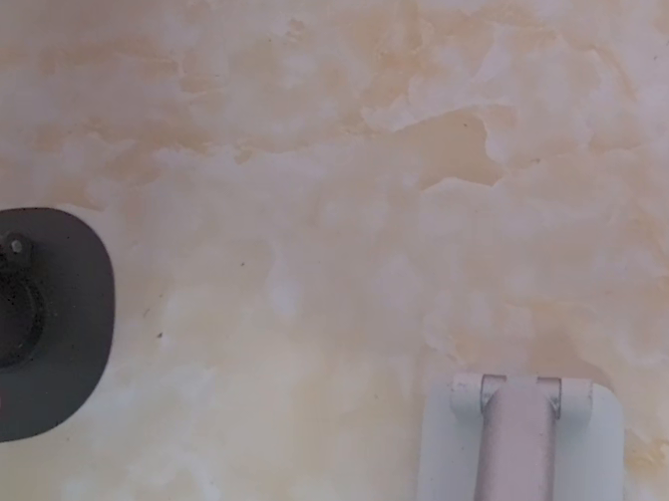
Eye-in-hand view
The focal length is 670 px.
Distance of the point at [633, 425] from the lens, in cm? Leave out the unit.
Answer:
20.2
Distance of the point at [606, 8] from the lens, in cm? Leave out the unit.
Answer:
24.9
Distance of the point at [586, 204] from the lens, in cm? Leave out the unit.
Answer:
22.9
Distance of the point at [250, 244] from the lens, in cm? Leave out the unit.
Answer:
26.5
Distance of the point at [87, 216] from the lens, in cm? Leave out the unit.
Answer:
28.9
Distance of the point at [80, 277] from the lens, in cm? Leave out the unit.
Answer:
28.1
